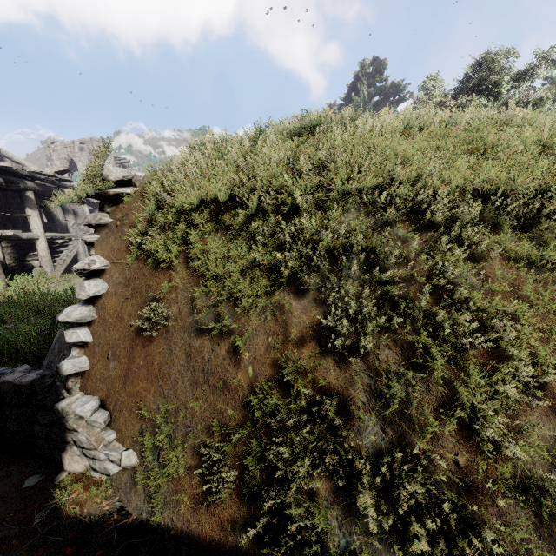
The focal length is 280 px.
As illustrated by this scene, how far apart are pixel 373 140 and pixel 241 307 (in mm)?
2035

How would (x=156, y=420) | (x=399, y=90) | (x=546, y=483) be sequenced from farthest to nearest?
(x=399, y=90)
(x=156, y=420)
(x=546, y=483)

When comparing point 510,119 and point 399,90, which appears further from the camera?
point 399,90

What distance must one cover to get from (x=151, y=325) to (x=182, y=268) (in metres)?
0.65

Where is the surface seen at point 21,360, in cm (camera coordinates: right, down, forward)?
(-412, 133, 446)

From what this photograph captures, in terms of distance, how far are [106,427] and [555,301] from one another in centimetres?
380

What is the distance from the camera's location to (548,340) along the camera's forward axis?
5.39 feet

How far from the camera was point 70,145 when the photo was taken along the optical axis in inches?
1001

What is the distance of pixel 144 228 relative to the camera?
2951 millimetres

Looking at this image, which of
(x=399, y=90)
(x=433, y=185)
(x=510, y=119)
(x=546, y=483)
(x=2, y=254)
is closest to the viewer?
(x=546, y=483)

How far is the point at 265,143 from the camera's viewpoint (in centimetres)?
295

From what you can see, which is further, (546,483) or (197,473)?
(197,473)

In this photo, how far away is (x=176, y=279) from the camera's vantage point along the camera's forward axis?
261 centimetres

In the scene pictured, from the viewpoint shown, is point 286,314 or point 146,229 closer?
point 286,314

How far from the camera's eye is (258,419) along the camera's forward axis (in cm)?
191

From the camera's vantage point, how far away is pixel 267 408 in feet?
6.45

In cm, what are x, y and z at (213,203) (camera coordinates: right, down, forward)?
(-58, -67, 251)

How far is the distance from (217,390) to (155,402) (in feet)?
2.24

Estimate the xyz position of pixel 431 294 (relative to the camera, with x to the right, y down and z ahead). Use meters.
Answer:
(1.06, 0.11, 1.92)

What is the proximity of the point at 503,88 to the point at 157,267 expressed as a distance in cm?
1533

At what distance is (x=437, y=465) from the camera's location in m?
1.56

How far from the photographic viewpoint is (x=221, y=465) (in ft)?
6.37

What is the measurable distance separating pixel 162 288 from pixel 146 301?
0.23 metres
